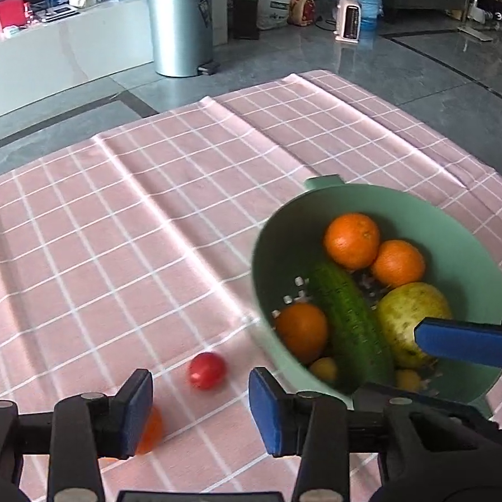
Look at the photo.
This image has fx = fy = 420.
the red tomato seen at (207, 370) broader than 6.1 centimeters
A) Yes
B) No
B)
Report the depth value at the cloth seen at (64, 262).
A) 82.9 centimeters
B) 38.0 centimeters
B)
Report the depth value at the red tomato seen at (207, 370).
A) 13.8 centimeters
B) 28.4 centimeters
B)
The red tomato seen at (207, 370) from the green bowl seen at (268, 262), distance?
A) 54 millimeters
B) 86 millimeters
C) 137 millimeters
B)
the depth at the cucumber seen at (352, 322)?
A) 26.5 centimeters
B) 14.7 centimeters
A)
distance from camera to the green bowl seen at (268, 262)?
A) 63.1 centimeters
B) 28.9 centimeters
B)
